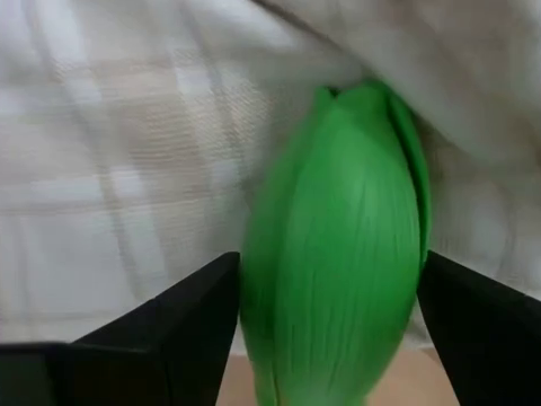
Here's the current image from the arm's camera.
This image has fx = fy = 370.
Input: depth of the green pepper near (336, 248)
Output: 0.077 m
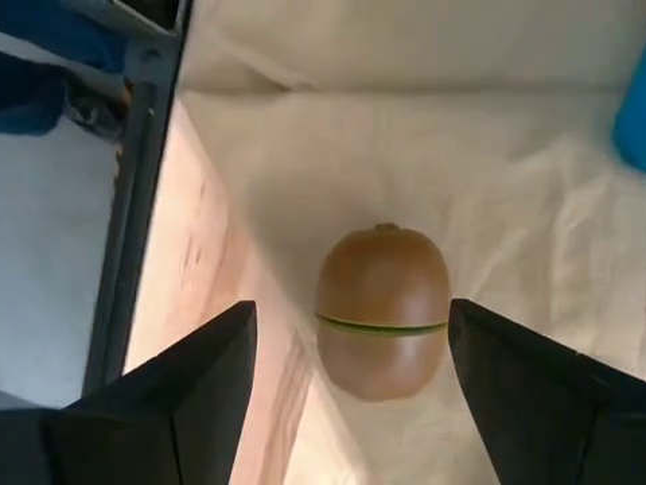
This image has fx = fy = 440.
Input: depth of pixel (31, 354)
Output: 1.203 m
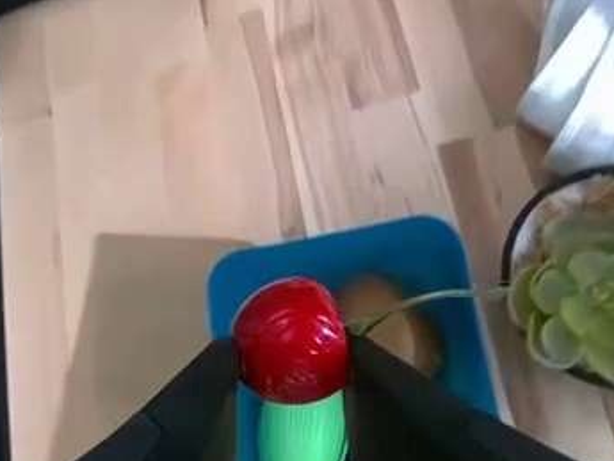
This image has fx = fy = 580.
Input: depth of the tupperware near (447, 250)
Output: 0.284 m
